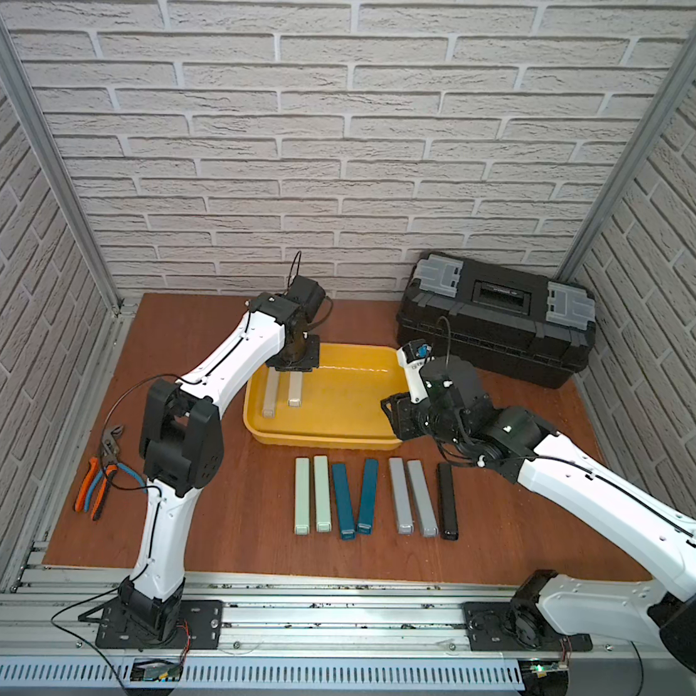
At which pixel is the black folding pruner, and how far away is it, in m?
(445, 471), 0.901 m
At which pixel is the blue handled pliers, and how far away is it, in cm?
(108, 446), 94.6 cm
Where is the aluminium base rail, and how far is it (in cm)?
(52, 627), 67.5 cm
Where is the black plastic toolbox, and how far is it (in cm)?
(498, 320), 97.6 cm
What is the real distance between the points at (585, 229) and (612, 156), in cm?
16.5
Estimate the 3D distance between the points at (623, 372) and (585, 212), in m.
0.377
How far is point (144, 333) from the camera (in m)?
1.183
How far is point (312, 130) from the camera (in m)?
0.913
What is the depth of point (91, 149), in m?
0.944
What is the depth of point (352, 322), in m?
1.191
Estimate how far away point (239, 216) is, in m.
1.078
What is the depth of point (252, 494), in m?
0.901
